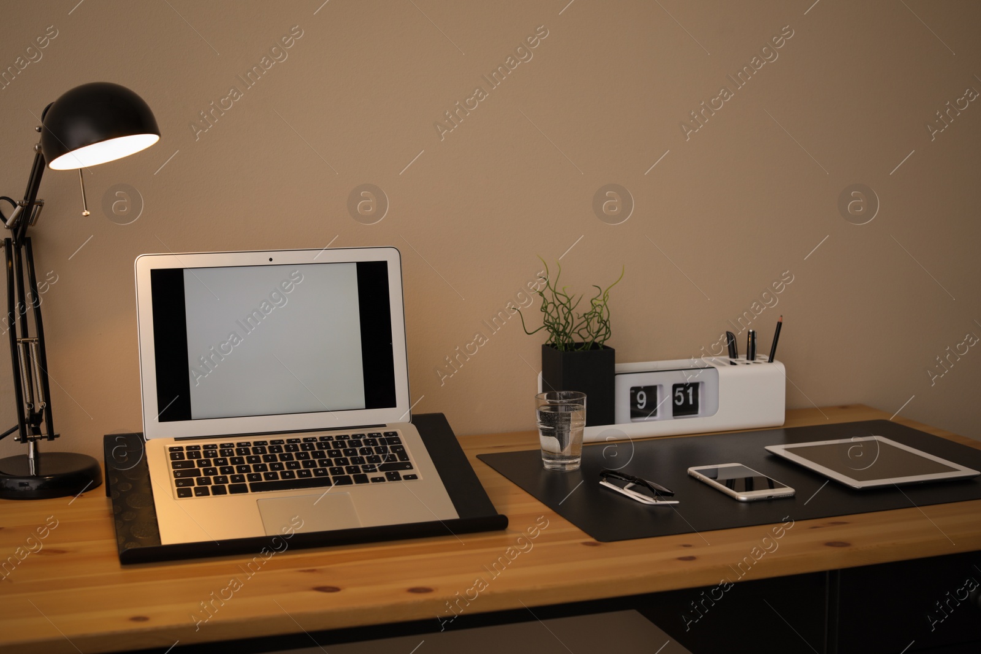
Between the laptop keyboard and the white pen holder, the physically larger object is the white pen holder.
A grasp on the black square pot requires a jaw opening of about 0.07 m.
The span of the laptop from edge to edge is 0.34 m.
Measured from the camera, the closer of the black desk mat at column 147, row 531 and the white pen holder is the black desk mat.
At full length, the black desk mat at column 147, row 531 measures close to 0.37 m.
